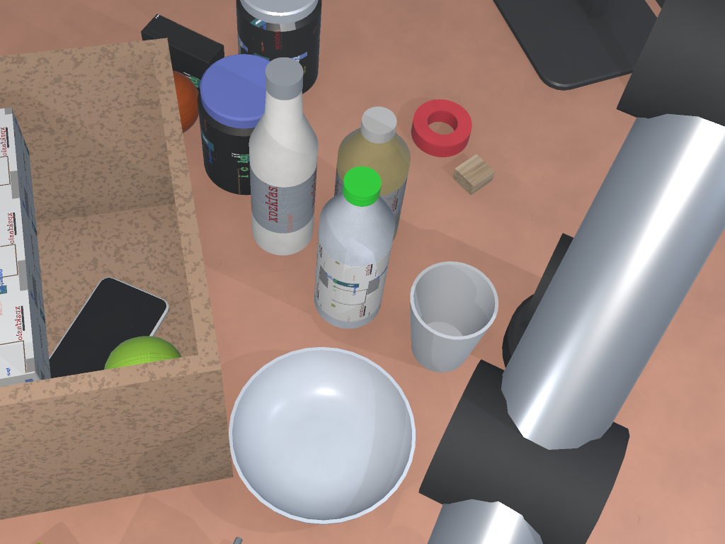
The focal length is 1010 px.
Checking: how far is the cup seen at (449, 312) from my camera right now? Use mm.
about 940 millimeters
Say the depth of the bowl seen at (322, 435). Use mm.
about 887 millimeters
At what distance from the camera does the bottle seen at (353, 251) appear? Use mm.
about 830 millimeters
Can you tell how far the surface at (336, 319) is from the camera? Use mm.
about 934 millimeters
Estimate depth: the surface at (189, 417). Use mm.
about 736 millimeters
